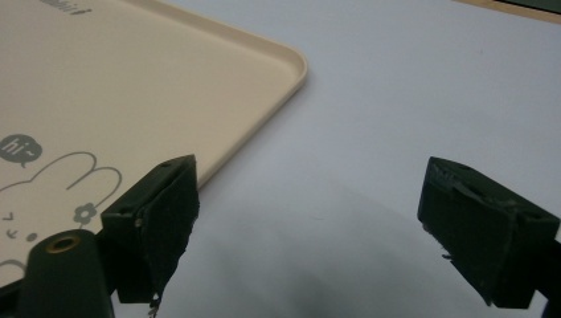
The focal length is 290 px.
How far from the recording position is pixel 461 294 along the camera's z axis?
13.3 centimetres

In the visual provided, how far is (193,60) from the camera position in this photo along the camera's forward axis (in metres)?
0.246

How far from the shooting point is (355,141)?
0.194 m

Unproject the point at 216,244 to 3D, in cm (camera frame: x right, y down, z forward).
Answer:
(-3.2, 4.3, 14.4)

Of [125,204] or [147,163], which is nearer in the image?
[125,204]

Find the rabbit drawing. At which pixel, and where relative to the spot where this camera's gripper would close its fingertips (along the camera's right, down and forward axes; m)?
(60, 184), offset (-0.134, 0.008, 0.050)

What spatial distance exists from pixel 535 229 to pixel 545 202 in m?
0.148

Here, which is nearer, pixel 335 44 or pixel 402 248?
pixel 402 248

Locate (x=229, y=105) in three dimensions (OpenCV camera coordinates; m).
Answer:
(-0.037, -0.039, 0.210)

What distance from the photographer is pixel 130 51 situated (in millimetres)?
253

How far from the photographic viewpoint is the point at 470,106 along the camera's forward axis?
0.222m

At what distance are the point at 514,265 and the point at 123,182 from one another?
175mm

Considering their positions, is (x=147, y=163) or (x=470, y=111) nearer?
(x=147, y=163)

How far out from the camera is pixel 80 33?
27.0 cm

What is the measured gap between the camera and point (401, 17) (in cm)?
31.6

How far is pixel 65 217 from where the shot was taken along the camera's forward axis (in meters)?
0.150

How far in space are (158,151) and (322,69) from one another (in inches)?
5.90

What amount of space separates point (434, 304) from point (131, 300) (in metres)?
0.126
